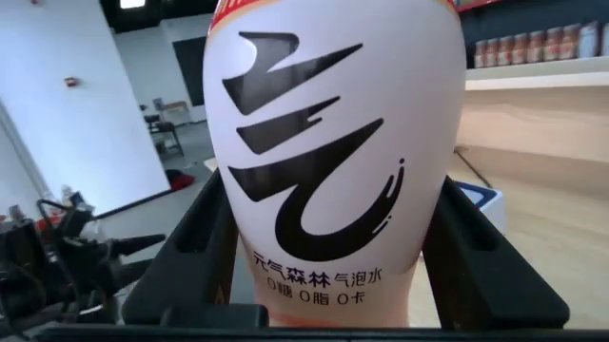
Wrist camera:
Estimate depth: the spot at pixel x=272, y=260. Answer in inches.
Approximately 3.4 inches.
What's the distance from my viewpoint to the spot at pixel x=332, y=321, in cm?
Approximately 9.1 centimeters.
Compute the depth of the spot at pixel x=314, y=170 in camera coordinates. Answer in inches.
Approximately 2.8 inches.
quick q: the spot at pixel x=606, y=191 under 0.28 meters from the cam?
No.
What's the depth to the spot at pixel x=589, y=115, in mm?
Approximately 534 millimeters.
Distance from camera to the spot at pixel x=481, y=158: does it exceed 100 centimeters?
No.
